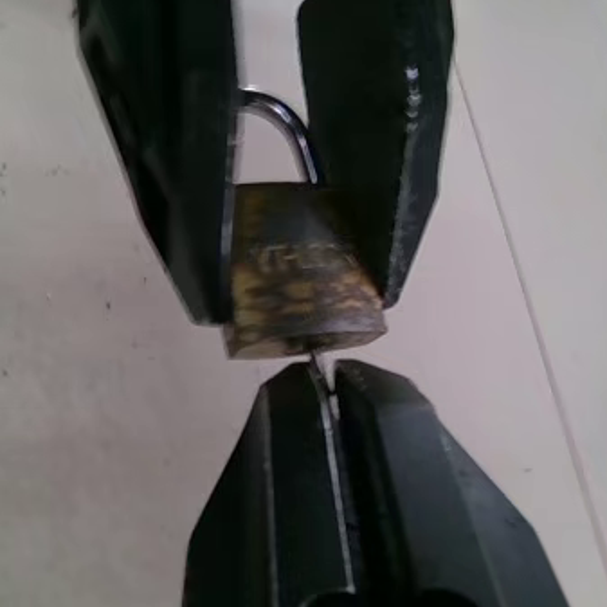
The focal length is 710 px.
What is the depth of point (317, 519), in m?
0.07
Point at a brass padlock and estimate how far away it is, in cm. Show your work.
Pixel: (303, 294)
Edges: (231, 270), (364, 270)
Span in the image = 364 − 231 = 133 px
Real span ≈ 1.9 cm
Depth = focal length × real span / span in the image = 710 × 1.9 / 133 = 10.1 cm
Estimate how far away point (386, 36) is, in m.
0.09
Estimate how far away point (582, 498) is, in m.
0.27
